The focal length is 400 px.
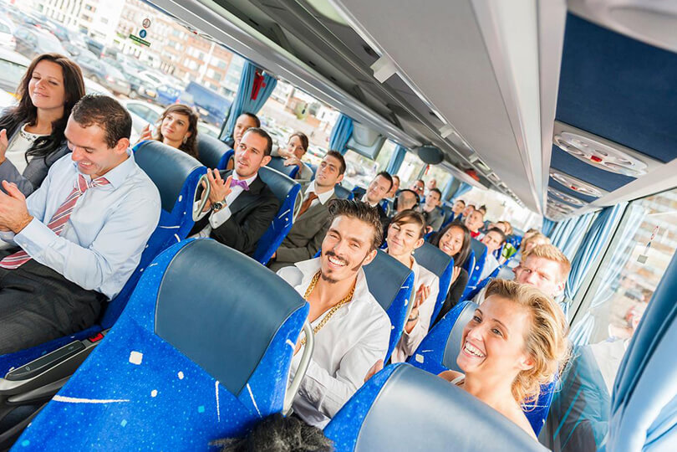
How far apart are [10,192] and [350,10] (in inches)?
64.5

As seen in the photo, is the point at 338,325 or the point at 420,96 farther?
the point at 420,96

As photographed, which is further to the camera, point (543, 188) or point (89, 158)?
point (543, 188)

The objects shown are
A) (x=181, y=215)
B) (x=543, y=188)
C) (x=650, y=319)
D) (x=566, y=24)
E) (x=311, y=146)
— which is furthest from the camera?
(x=311, y=146)

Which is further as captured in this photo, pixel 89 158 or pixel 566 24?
pixel 89 158

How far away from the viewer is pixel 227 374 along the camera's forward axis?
1.17 metres

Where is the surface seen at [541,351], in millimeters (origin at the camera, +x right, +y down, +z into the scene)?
(758, 471, 1496)

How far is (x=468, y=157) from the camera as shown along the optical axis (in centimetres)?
589

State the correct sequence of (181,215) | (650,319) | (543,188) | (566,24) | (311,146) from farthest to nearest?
(311,146), (543,188), (181,215), (650,319), (566,24)

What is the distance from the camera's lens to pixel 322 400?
1.71 metres

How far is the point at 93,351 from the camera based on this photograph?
1.23 m

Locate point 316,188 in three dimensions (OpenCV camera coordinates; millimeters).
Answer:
(-236, -396, 4262)

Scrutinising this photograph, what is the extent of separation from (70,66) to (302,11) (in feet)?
5.18

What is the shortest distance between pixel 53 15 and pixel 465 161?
5.96 metres

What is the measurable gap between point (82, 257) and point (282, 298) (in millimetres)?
1205

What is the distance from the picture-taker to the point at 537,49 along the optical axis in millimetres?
1301

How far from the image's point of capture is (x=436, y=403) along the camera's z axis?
98cm

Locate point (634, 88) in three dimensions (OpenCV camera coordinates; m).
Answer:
(1.02, -0.47, 1.38)

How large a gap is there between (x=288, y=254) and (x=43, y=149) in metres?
2.04

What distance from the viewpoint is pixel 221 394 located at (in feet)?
3.81

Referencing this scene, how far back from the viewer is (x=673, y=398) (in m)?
1.43

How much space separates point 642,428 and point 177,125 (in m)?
3.98

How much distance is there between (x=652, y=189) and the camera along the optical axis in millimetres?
3260
